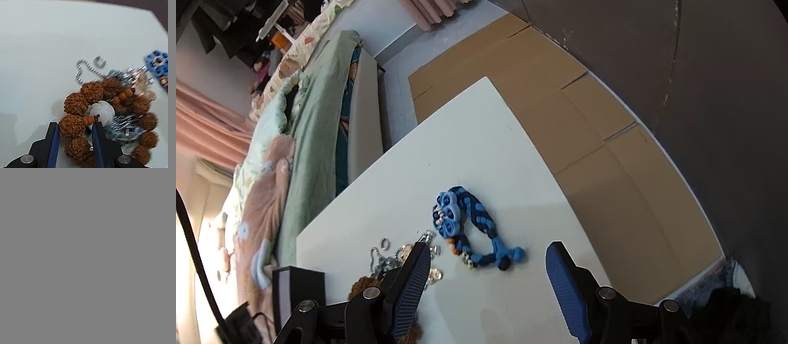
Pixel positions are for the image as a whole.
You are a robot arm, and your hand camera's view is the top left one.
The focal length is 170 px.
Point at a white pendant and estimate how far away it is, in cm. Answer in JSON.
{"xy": [102, 111], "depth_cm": 12.6}
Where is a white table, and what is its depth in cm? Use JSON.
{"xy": [18, 45], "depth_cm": 15.8}
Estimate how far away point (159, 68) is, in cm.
19.6
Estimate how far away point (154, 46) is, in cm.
23.2
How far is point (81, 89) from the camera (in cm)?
13.7
